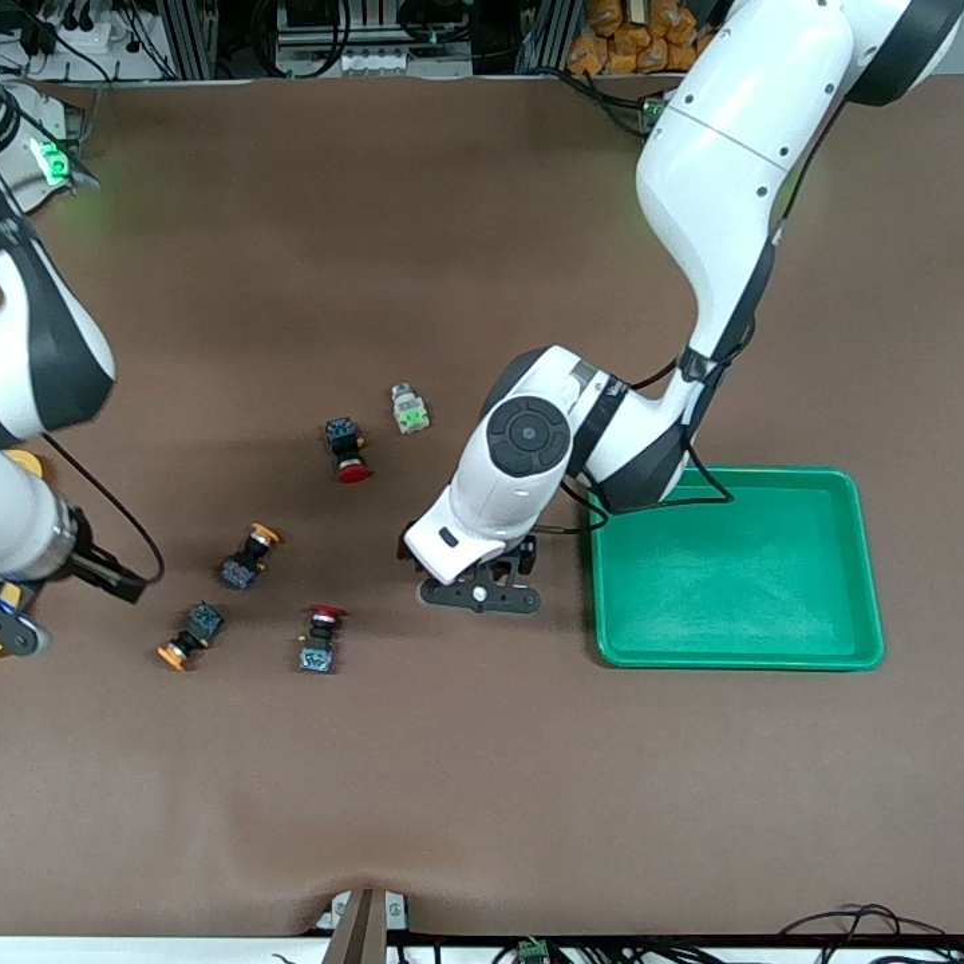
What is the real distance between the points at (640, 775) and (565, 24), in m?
1.764
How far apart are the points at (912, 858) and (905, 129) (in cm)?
103.2
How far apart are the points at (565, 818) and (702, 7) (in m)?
0.817
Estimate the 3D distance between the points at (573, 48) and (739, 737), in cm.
172.7
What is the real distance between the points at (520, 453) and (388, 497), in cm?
43.1
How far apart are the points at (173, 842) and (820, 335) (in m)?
1.057
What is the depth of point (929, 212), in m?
1.265
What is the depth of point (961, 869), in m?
0.958
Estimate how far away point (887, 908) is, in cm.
94.6
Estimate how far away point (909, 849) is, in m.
0.967
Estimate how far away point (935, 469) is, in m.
1.123
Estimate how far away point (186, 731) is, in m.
1.026
